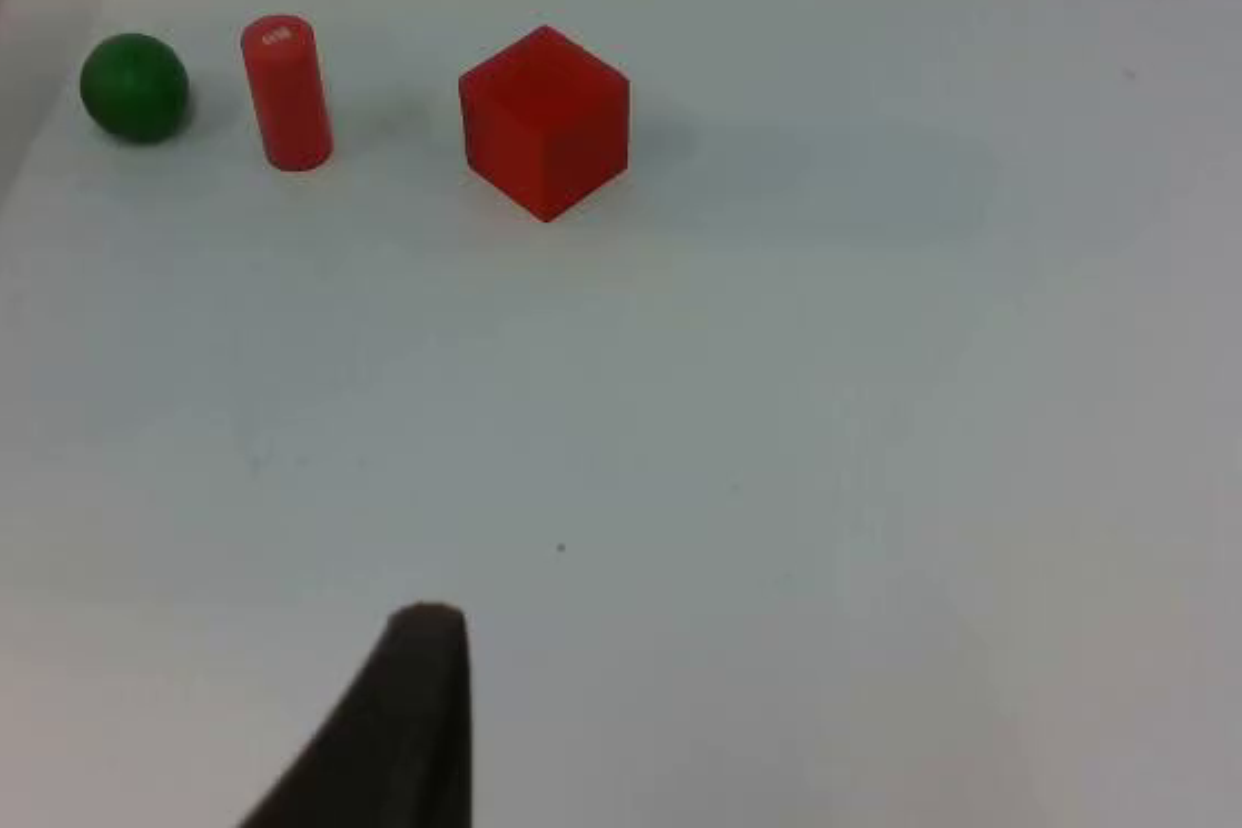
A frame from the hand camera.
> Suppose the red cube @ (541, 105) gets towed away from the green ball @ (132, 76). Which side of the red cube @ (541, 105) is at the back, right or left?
Left
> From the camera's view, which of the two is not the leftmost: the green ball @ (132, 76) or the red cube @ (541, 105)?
The red cube
